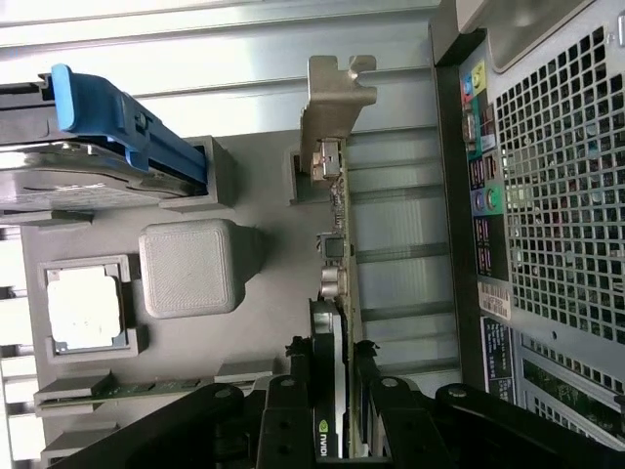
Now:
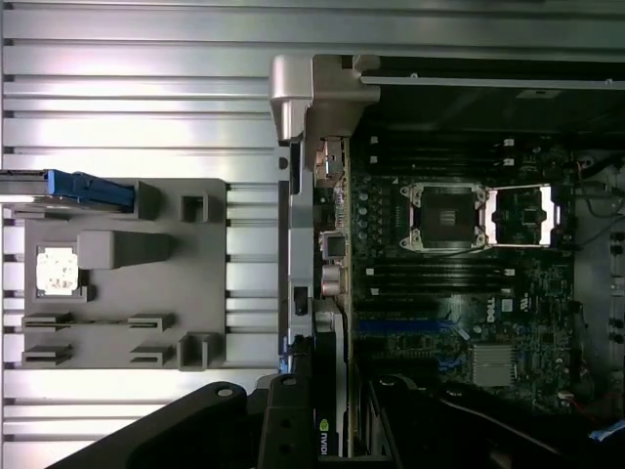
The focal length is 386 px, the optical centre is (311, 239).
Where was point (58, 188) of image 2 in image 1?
[82, 116]
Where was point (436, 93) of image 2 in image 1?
out of view
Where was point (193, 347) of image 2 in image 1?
hidden
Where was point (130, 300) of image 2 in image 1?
[207, 343]
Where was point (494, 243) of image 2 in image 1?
out of view
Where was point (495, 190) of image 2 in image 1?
out of view
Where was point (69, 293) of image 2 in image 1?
[108, 343]
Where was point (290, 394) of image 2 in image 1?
on the gripper
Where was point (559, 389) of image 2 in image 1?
out of view
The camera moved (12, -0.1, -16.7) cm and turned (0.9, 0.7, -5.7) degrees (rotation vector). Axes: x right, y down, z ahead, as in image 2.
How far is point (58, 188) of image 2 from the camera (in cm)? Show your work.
In image 1: (82, 116)
Lens distortion: small
With the camera's turn undone = (82, 116) rotated by (-0.9, -0.7, 5.7) degrees = (90, 99)
Parallax in y = 99 - 188 = -89 px
Pixels from centre = 99 - 239 = -140 px
Depth = (focal length · move down - pixels from centre · move ahead) / parallax = (386 · (-0.1) - (-140) · (-16.7)) / (-89) = (-38.6 - 2338) / (-89) = -2376.6 / (-89) = 26.7 cm
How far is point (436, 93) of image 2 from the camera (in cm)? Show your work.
In image 1: out of view, so can't triangulate
Depth by eye ≈ 28.7 cm
